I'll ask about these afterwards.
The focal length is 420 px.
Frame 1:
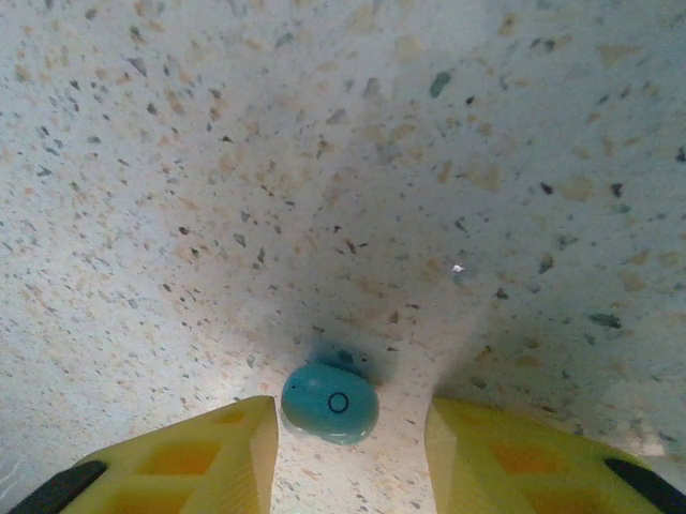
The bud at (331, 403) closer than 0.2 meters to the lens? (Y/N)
Y
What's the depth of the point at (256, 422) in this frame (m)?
That's 0.077 meters.
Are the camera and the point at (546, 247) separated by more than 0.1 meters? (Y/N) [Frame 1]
N
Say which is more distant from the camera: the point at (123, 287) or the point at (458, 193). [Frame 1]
The point at (123, 287), it's more distant.
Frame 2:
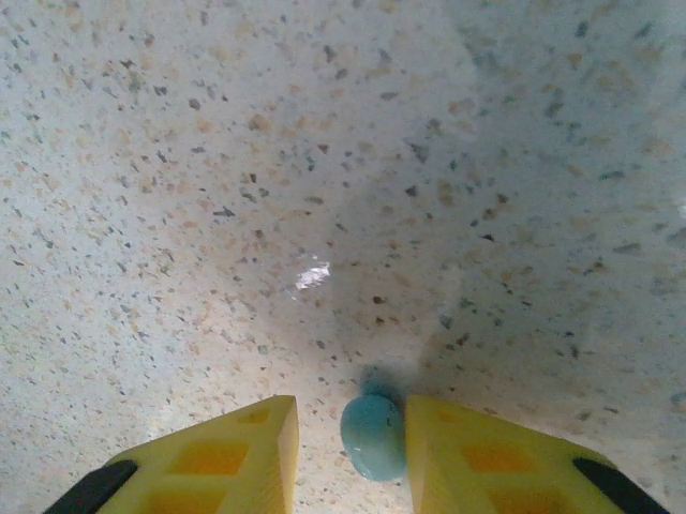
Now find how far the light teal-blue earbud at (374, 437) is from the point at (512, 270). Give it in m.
Just about 0.047 meters.
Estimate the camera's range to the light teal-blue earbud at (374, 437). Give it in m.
About 0.091 meters.
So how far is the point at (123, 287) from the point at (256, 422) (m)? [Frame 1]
Just about 0.058 meters.
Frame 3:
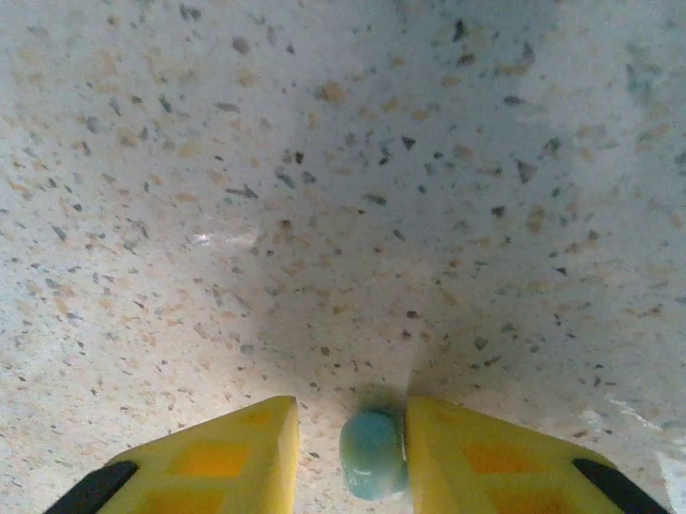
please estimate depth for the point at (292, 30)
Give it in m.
I'd estimate 0.055 meters.
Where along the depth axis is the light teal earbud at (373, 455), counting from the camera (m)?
The camera is 0.090 meters from the light teal earbud at (373, 455).
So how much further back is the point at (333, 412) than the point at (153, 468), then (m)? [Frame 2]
That's about 0.050 meters.
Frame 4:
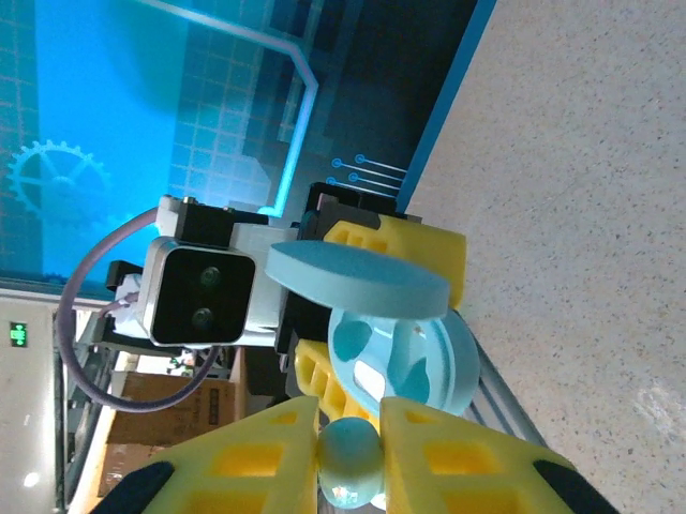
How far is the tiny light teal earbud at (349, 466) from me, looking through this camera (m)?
Roughly 0.082 meters.
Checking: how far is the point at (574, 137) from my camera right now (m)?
0.427 meters from the camera.
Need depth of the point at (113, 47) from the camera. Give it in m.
The camera is 0.600 meters from the point at (113, 47).
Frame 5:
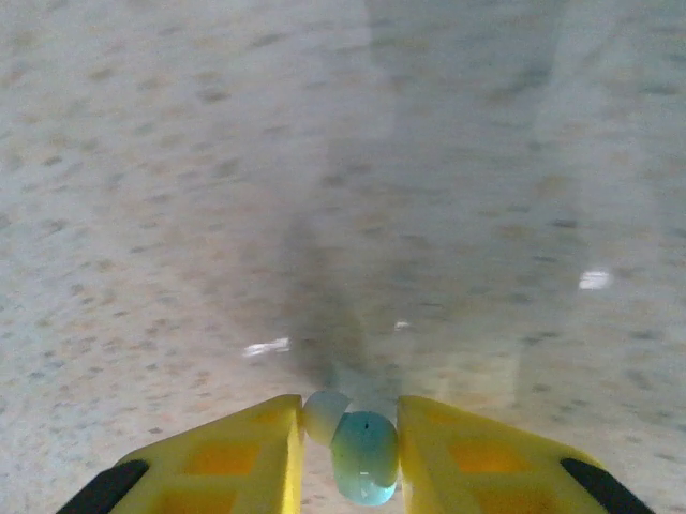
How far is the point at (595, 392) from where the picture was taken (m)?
The camera is 0.082 meters from the point at (595, 392).
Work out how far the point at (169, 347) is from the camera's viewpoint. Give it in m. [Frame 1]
Looks like 0.118 meters.
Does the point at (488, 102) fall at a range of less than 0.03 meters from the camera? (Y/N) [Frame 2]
N
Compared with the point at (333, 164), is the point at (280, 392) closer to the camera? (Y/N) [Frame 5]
N
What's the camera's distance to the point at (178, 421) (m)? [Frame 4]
1.917 meters.
